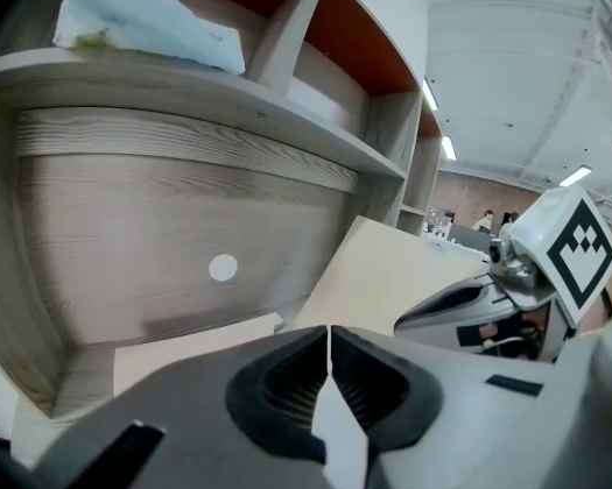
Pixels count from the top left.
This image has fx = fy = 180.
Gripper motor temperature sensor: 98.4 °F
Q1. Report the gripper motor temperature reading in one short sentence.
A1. The gripper motor temperature is 98.4 °F.

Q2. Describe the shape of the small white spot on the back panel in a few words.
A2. Round, like a disc

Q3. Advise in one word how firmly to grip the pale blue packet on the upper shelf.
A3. Gently

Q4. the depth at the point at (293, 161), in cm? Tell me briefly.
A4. Somewhere near 28.6 centimeters.

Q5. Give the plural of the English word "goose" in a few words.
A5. The plural is "geese"

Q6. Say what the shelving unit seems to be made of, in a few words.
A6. Wood or wood-look board

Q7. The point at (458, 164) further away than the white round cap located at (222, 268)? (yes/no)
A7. Yes

